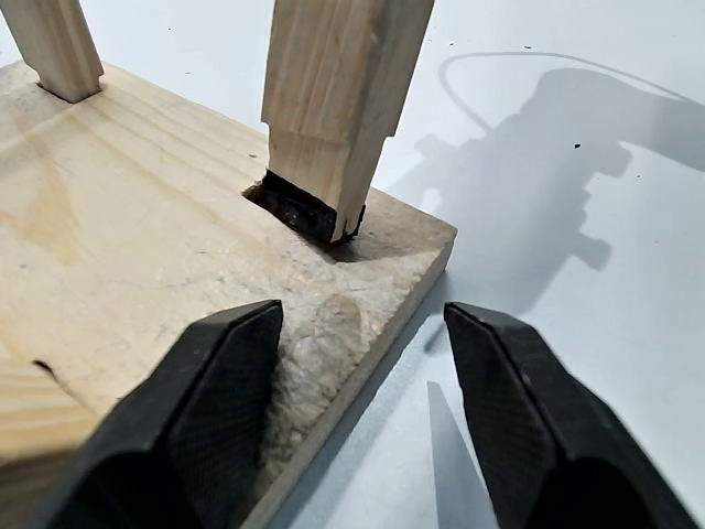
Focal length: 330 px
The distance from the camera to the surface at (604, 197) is 15.6 centimeters.
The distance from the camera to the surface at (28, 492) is 6.3 centimeters.
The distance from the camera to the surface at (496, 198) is 15.7 centimeters.
